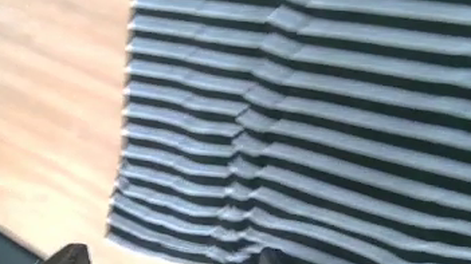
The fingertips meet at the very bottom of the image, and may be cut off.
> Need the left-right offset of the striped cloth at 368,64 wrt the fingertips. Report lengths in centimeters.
Roughly 7.2 centimeters right.
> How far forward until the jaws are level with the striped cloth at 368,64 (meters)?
Around 0.079 meters forward.
